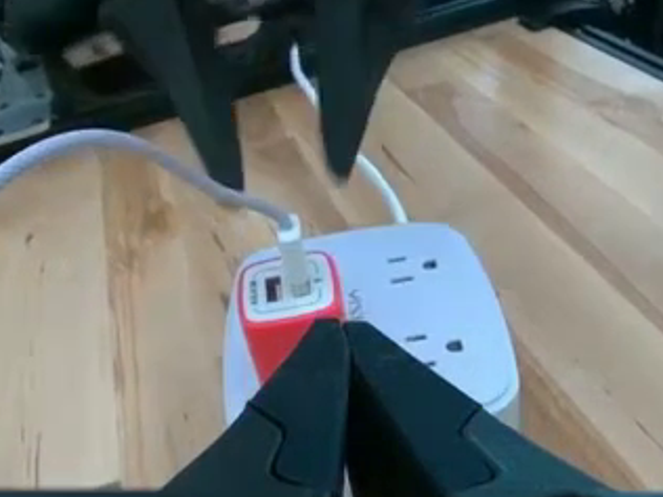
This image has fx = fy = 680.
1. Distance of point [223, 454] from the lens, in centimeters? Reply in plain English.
Looks like 6.3 centimeters.
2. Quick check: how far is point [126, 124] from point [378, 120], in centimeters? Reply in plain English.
19.6 centimeters or so.
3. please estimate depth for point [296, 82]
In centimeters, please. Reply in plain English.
Point [296, 82] sits about 53.5 centimeters away.
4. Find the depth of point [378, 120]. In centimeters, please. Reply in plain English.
Depth: 46.5 centimeters.
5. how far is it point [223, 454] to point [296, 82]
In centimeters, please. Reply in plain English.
About 49.6 centimeters.
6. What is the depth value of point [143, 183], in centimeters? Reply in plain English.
Roughly 45.1 centimeters.
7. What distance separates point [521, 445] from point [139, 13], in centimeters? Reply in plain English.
Just about 21.1 centimeters.
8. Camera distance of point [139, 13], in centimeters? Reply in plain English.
Point [139, 13] sits about 23.2 centimeters away.
